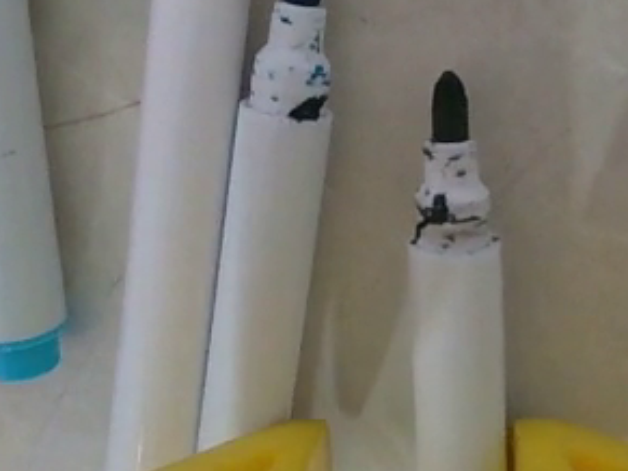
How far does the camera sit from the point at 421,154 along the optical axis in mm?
85

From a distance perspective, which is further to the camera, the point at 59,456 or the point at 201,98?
the point at 59,456

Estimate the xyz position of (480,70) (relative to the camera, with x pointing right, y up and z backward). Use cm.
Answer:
(1.6, 1.6, -8.0)

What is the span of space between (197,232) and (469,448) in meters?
0.035

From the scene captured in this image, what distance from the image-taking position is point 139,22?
88mm

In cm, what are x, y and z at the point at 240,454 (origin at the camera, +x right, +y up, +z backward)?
(-0.7, -2.1, -8.5)

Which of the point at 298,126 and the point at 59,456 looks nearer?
the point at 298,126

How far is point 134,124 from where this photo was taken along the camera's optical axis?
3.61 inches

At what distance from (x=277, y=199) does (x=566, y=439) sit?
1.45 inches

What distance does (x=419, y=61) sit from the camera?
81mm

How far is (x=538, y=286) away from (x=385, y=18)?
3.1 cm

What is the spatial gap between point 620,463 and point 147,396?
49 mm

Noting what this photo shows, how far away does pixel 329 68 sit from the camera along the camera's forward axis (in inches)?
3.22

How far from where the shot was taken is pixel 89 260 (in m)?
0.099

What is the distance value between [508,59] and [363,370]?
38 millimetres

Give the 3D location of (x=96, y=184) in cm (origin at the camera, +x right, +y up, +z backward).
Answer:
(-2.4, 0.6, -9.6)

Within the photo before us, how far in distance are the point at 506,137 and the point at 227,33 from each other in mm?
29

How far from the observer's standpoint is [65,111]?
0.307 feet

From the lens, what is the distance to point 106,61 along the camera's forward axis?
0.090 meters

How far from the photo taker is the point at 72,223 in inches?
3.87

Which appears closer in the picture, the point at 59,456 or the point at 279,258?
the point at 279,258
